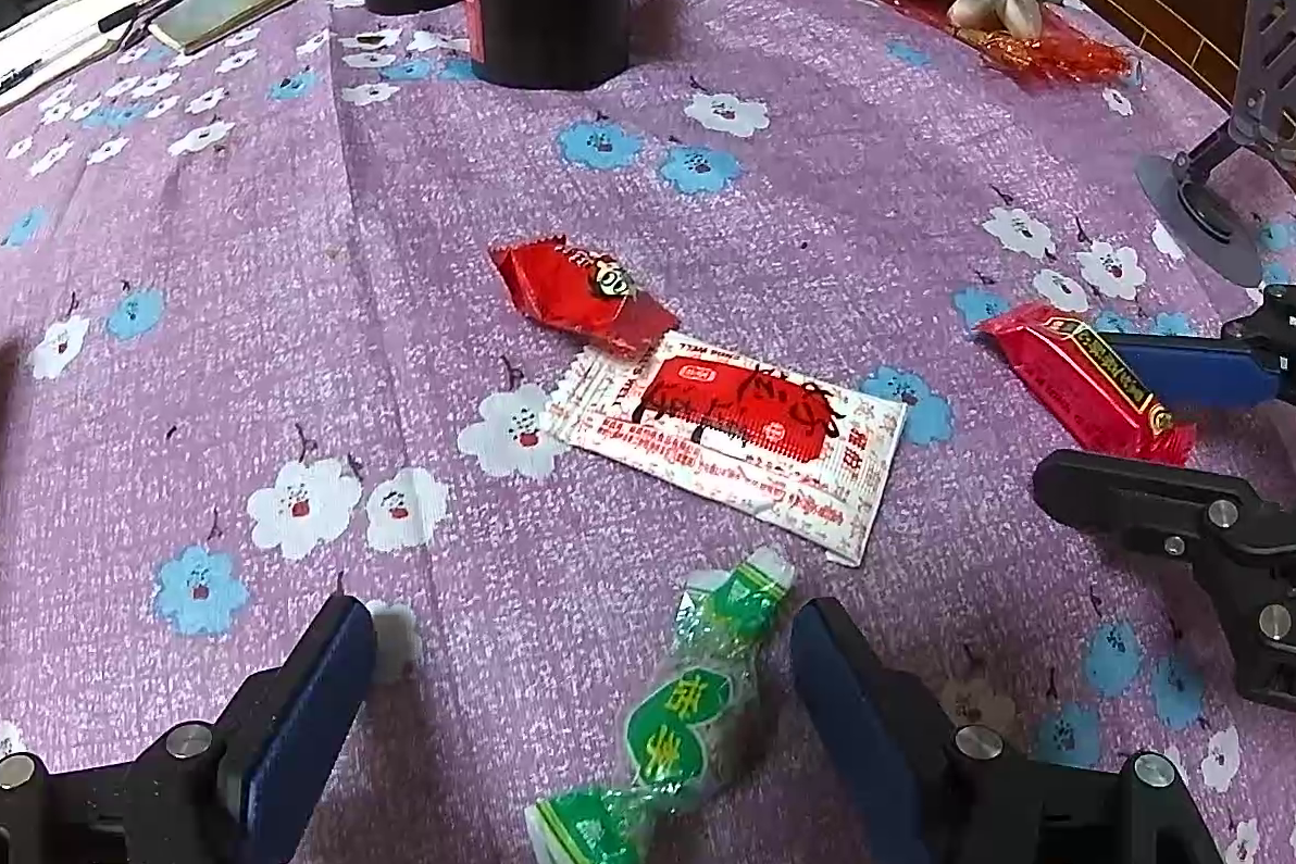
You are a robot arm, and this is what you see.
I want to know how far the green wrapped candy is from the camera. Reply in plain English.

It's roughly 3.7 in from the lens.

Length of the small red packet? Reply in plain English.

That's around 1.7 in.

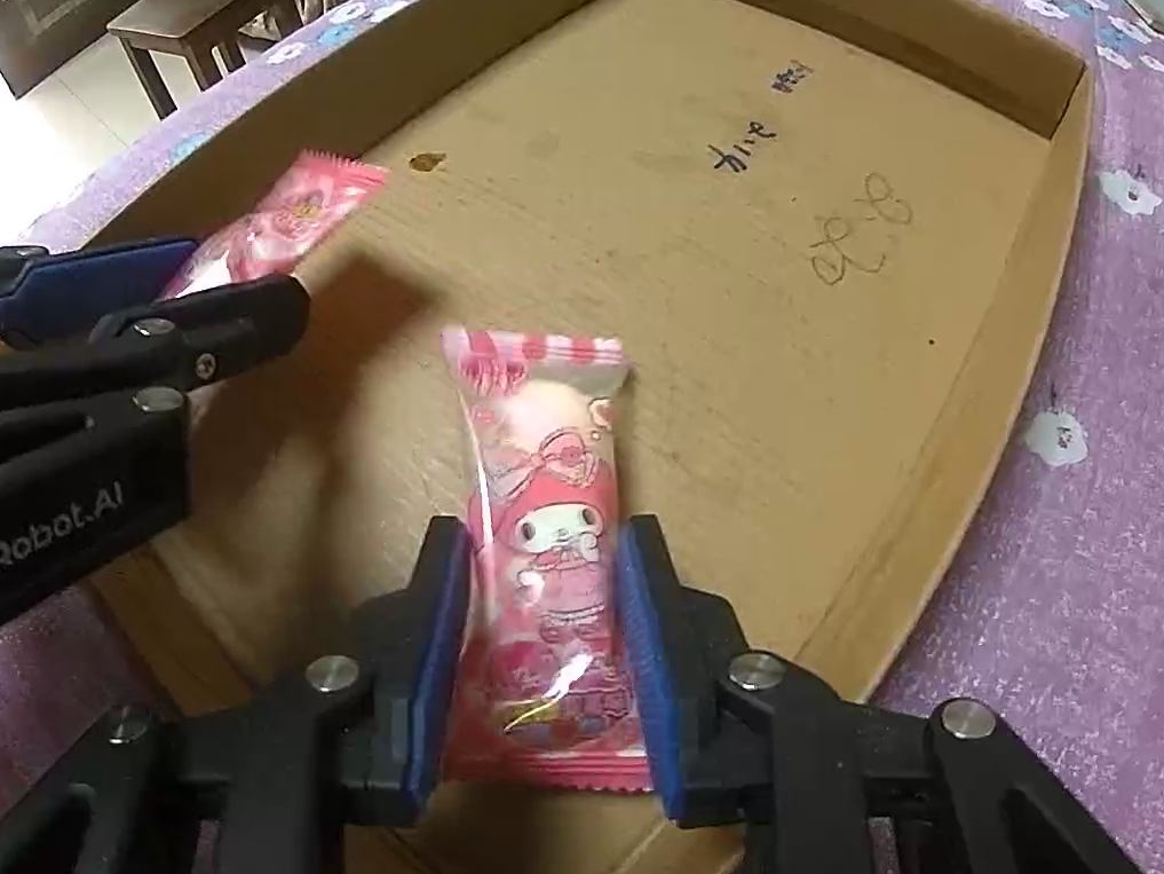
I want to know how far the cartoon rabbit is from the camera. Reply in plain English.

It's roughly 4.7 in from the lens.

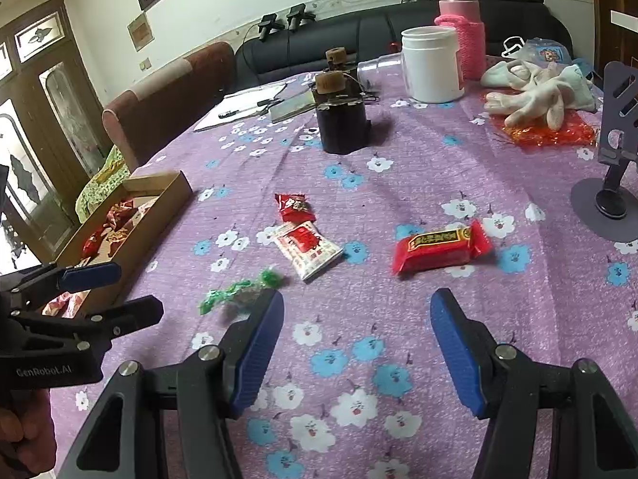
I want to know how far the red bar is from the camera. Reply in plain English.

It's roughly 7.5 in from the lens.

